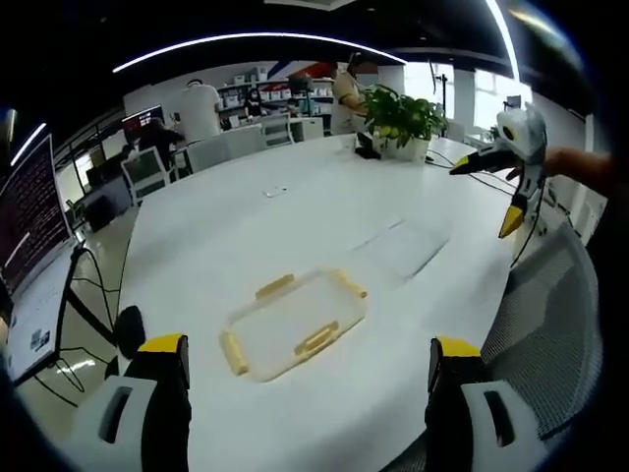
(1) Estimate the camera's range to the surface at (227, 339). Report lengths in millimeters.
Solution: 228 mm.
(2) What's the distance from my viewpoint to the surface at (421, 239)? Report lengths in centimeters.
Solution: 37.2 cm.
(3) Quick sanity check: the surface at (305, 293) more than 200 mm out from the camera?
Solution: Yes.
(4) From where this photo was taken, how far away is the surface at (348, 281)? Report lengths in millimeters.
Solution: 295 mm.
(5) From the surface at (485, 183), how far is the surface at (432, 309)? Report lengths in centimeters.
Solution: 75.1 cm.
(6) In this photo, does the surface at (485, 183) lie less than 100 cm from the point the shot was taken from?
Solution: Yes.
